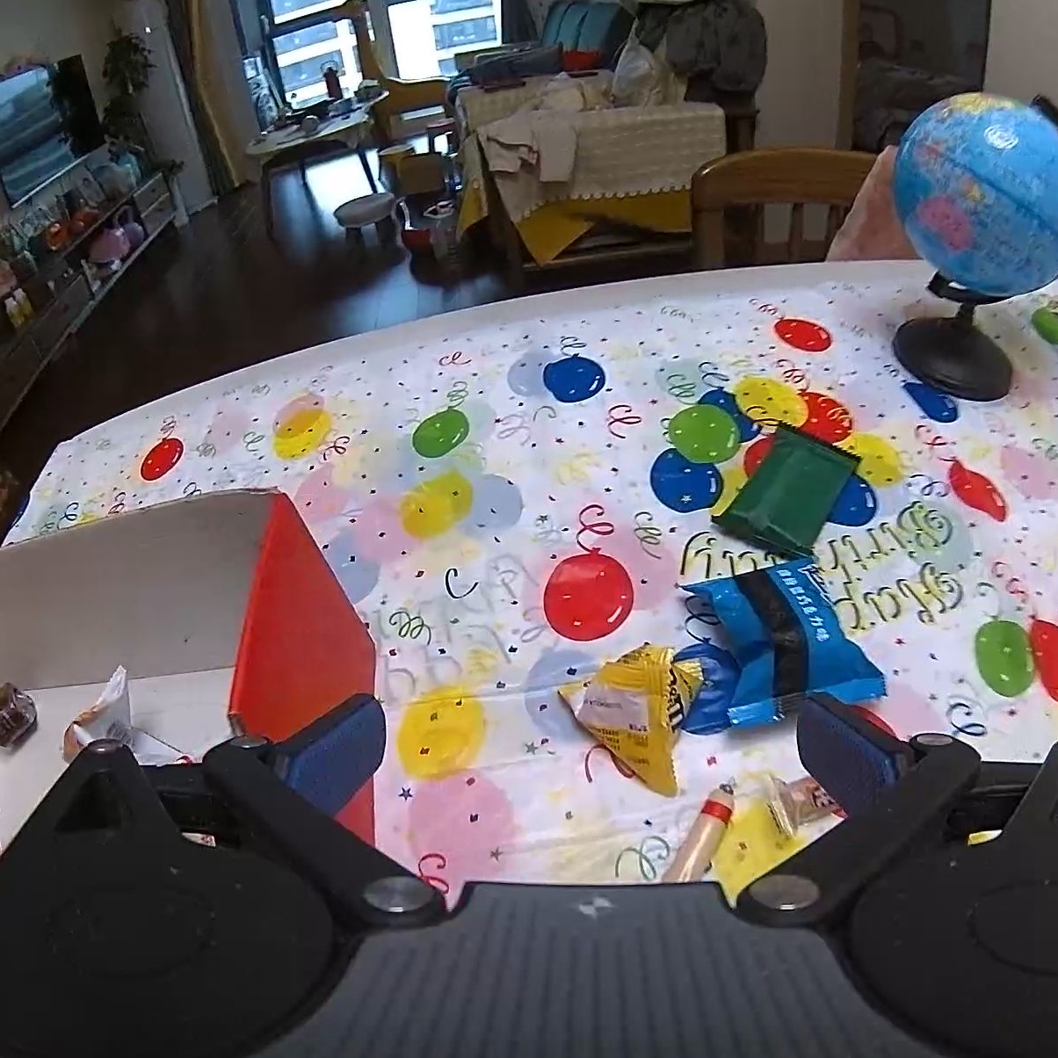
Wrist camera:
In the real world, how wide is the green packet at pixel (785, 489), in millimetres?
Somewhere near 49 millimetres.
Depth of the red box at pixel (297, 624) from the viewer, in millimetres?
That's 216 millimetres.
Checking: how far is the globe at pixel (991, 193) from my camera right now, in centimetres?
That's 28.3 centimetres.
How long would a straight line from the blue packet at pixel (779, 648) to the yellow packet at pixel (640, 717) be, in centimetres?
It comes to 6.1 centimetres.
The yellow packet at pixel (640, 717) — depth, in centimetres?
Estimated at 24.3 centimetres.
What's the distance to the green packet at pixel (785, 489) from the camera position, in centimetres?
Approximately 33.9 centimetres.
